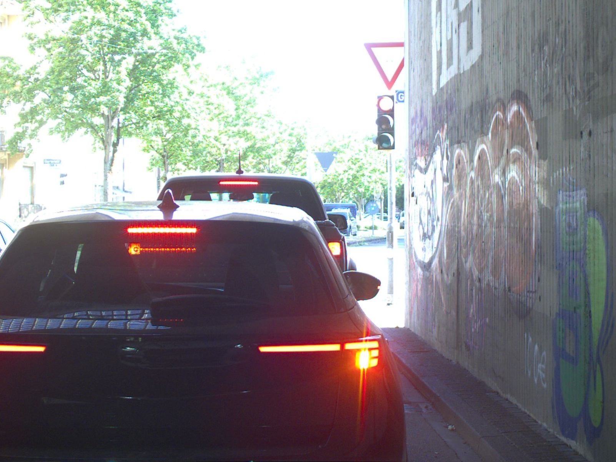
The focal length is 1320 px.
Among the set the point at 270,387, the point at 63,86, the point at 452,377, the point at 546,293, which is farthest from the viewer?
the point at 63,86

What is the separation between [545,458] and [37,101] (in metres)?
49.7

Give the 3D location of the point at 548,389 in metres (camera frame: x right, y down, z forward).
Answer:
(1.57, 1.03, 8.65)

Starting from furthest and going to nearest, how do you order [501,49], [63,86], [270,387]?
[63,86] > [501,49] > [270,387]

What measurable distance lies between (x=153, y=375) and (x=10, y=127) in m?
61.3

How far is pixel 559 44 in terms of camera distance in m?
8.27

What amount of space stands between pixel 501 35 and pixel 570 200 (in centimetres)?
264

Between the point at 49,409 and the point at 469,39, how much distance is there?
811 centimetres

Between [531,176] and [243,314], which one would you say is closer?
[243,314]

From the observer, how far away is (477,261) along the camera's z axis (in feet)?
37.5

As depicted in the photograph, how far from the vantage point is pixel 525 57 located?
936cm

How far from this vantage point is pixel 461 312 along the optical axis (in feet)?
40.3

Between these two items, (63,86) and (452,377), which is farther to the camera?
(63,86)

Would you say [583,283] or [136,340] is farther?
[583,283]

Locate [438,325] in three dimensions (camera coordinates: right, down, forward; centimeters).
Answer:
(136, 98, 1377)

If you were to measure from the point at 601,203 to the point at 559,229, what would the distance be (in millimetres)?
1048

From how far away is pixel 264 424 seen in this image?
4303 millimetres

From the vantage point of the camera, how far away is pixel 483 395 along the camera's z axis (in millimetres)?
10241

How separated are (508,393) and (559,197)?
2270 millimetres

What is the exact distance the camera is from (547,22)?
28.4ft

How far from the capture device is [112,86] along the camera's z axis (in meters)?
55.8

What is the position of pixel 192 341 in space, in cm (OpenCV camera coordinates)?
(-37, 35, 427)

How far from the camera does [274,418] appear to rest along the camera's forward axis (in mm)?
4339
